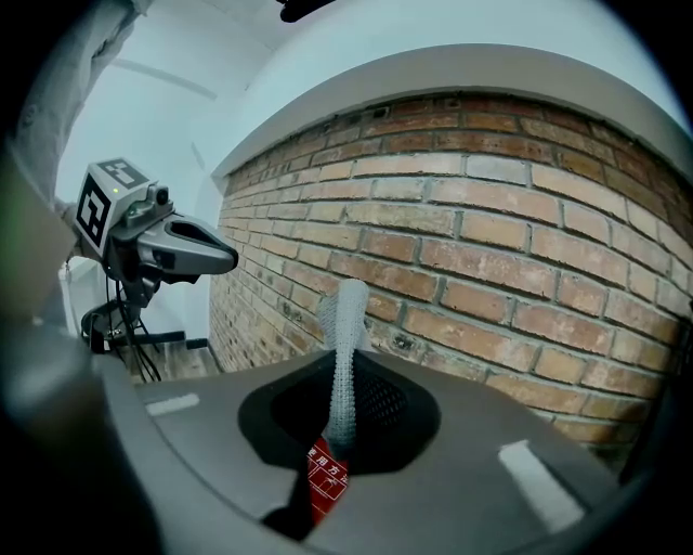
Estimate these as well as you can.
[request] Say the depth of the upright grey waffle-weave cloth seen at <347, 312>.
[reply] 10.7 cm.
[request] I need to know which is nearer the camera, the spot at pixel <436, 355> or the spot at pixel <494, 224>.
[reply] The spot at pixel <494, 224>.
[request] From the camera's viewpoint, is the spot at pixel <397, 321> closer in than the spot at pixel <344, 350>?
[reply] No.
[request] Give me the direct distance from the spot at pixel <397, 321> to the spot at pixel <375, 282>.
[reply] 8.7 cm.
[request] The upright grey waffle-weave cloth seen at <347, 312> to the spot at pixel <494, 224>, how far?
[reply] 27.7 cm.
[request] Find out if the spot at pixel <394, 341> is farther than 40 cm from the camera
[reply] No.
